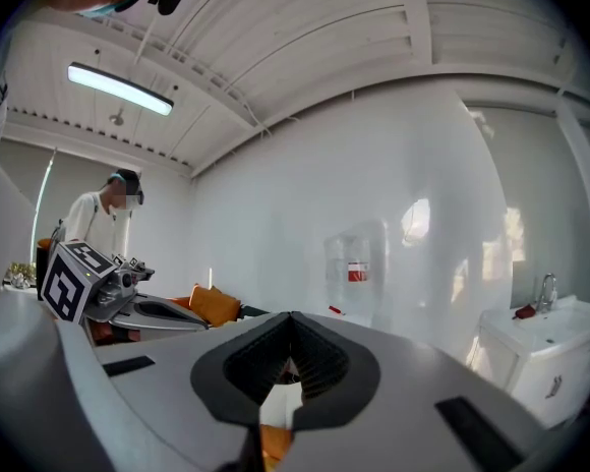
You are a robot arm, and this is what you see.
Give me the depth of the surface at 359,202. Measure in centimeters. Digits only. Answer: 102.8
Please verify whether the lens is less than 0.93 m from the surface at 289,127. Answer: No.
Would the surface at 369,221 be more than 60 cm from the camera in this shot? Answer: Yes.
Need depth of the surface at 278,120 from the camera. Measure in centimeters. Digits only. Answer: 144.9
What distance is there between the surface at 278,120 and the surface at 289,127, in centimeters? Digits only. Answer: 14.5
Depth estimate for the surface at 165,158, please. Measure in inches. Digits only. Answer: 80.7
